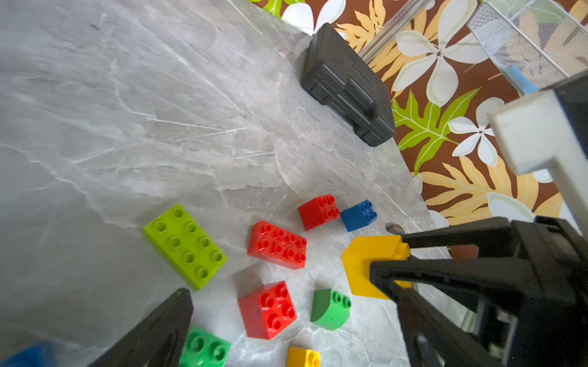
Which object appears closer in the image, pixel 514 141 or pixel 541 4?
pixel 514 141

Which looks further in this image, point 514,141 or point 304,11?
point 304,11

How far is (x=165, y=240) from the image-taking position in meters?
0.171

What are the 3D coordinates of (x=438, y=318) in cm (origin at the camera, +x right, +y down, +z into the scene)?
(5.0, 4.4, 7.5)

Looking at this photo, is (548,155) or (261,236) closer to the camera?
(548,155)

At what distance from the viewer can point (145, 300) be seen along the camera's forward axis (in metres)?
0.165

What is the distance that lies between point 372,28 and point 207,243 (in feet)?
2.471

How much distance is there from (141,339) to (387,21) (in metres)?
0.846

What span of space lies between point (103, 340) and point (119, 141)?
0.145 meters

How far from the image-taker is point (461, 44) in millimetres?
555

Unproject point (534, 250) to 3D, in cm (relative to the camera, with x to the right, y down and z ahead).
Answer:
(12.2, 3.2, 11.1)

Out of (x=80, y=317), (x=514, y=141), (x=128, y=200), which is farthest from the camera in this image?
(x=128, y=200)

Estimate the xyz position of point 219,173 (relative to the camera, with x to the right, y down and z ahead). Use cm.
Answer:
(-8.4, -1.1, 24.4)

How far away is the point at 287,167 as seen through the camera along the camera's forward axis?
315 millimetres

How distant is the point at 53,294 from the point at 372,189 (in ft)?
1.453

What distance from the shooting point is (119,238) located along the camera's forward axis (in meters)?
0.169

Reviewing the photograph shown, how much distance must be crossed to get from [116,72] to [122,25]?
67 mm

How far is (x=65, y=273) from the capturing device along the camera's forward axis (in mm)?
145

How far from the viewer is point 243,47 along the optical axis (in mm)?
362

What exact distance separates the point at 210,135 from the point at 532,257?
27.7 centimetres

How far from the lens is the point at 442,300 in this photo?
44.3cm

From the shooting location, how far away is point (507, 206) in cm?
51.2

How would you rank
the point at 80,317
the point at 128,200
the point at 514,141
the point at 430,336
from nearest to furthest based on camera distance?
the point at 430,336
the point at 514,141
the point at 80,317
the point at 128,200
